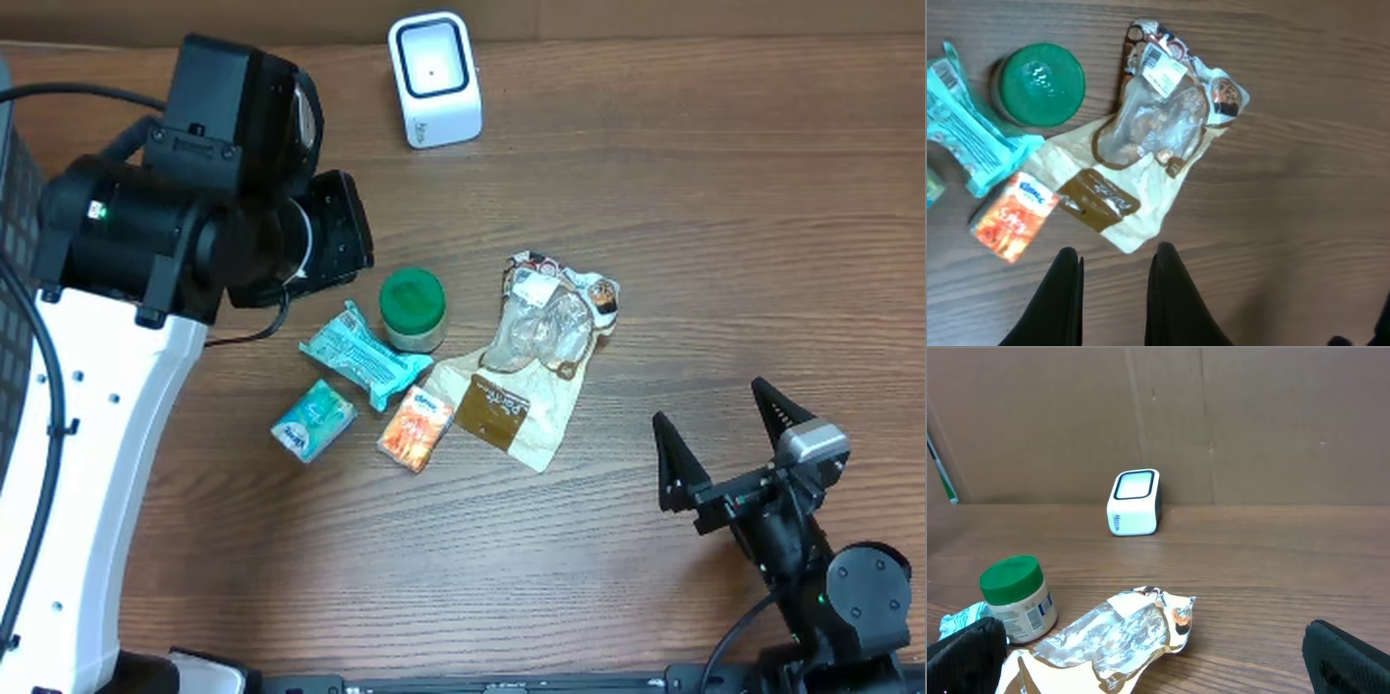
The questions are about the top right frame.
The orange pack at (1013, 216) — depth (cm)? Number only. 35.7
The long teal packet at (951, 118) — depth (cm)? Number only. 32.8
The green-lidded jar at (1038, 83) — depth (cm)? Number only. 30.1
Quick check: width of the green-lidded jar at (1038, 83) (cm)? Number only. 6.9
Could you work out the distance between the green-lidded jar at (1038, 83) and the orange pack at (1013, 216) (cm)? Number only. 13.2
